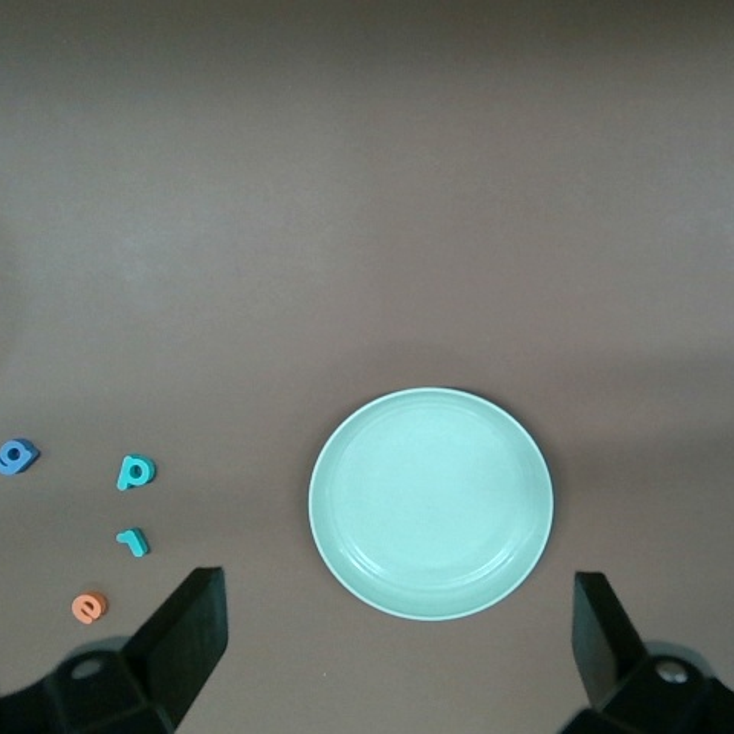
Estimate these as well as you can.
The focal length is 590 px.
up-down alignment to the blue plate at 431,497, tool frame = 8.8 cm down.
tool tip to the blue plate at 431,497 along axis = 32.9 cm.
